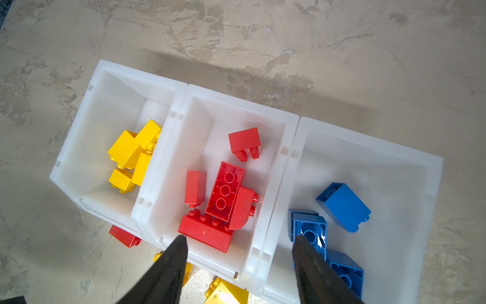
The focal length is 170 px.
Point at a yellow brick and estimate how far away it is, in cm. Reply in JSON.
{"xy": [125, 150], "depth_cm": 23.5}
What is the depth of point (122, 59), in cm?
29.9
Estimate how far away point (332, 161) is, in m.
0.224
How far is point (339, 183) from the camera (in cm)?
20.4
